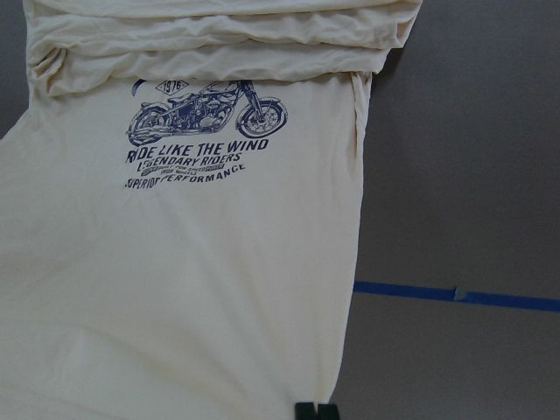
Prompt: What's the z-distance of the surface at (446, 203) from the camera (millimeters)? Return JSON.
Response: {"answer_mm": 369}

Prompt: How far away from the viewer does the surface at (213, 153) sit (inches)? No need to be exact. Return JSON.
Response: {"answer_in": 16}

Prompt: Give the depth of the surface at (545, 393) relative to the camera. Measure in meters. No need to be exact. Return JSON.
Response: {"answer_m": 0.33}

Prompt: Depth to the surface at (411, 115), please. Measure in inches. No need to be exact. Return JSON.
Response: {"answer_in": 15}

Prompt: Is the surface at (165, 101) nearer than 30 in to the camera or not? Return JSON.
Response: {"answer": true}

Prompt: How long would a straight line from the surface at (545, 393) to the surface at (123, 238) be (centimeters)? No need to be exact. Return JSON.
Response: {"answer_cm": 40}

